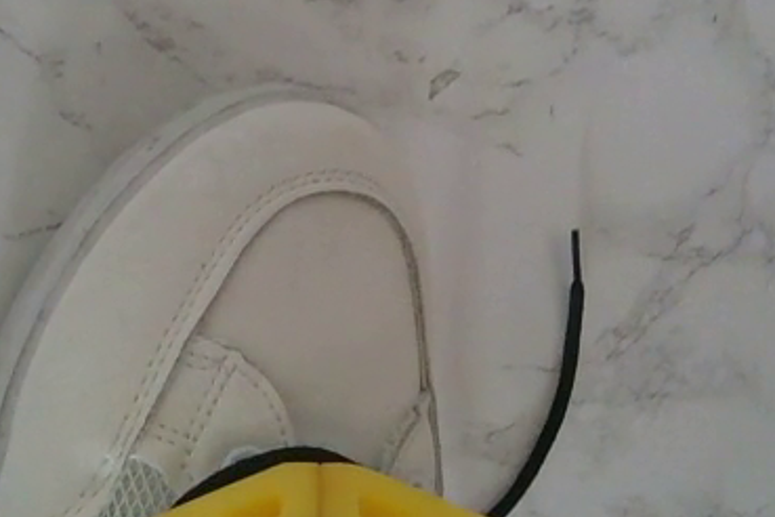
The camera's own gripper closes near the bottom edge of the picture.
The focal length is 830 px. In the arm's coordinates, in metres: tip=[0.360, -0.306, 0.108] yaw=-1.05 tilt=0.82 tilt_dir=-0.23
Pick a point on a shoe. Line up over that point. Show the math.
Shoe: pixel (221, 309)
Spot straight below the gripper: (152, 446)
Offset right in the image ≈ 0.014 m
Offset up in the image ≈ 0.022 m
Image right, in the arm's axes = (cos(yaw), sin(yaw)) = (cos(-1.05), sin(-1.05)) = (0.498, -0.867)
Image up, in the arm's axes = (-sin(yaw), cos(yaw)) = (0.867, 0.498)
Move = offset right × image right + offset up × image up = 0.014 × (0.498, -0.867) + 0.022 × (0.867, 0.498) = (0.026, -0.001) m
Goal = tip + move = (0.360, -0.306) + (0.026, -0.001) = (0.386, -0.307) m
Length of the move = √(0.026² + (-0.001)²) = 0.026 m
Lined up to begin with (within 0.02 m)? 0.026 ≥ 0.02, so no
